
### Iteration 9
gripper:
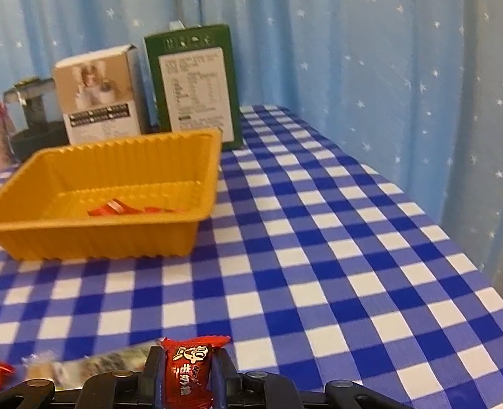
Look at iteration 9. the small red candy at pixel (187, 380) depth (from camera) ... 0.119 m
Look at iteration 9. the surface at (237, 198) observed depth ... 0.478 m

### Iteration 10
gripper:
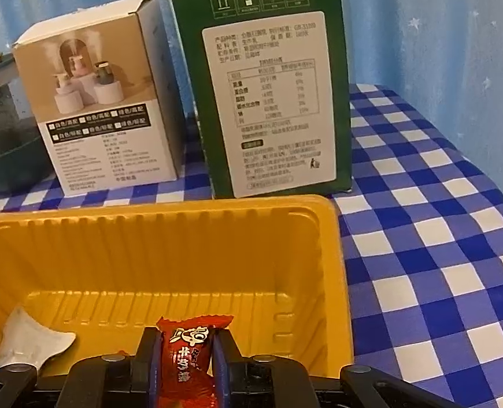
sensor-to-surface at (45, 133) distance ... 0.414 m
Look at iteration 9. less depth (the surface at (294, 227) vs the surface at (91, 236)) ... The surface at (91, 236)

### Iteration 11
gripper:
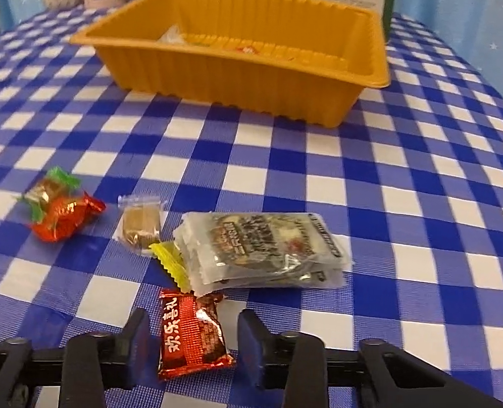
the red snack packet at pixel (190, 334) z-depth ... 0.153 m

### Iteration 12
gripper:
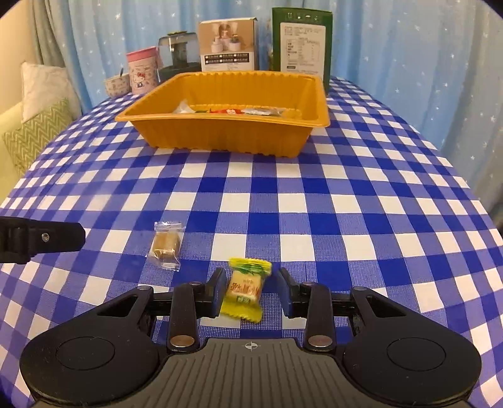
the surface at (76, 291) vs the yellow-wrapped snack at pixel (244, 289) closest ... The yellow-wrapped snack at pixel (244, 289)
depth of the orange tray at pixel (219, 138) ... 0.276 m

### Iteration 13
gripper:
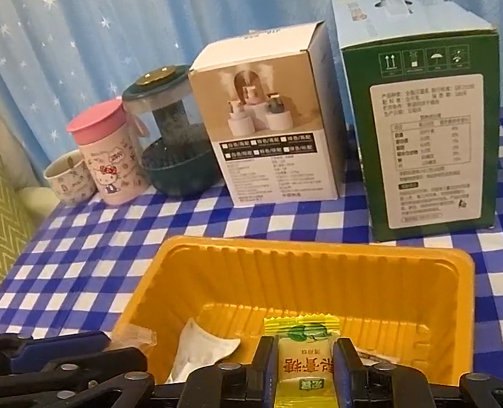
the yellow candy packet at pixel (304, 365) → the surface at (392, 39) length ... 0.256 m
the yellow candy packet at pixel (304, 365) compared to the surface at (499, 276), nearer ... The yellow candy packet at pixel (304, 365)
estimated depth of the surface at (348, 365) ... 0.103 m
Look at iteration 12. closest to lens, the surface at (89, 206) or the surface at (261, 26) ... The surface at (89, 206)
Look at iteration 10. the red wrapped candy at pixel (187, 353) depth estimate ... 0.127 m
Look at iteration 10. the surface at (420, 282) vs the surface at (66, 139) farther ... The surface at (66, 139)
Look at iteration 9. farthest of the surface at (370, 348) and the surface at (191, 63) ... The surface at (191, 63)
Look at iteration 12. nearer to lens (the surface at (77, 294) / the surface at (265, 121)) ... The surface at (77, 294)
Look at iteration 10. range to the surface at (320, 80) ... 0.333 m
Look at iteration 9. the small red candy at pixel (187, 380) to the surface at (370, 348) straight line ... 0.193 m
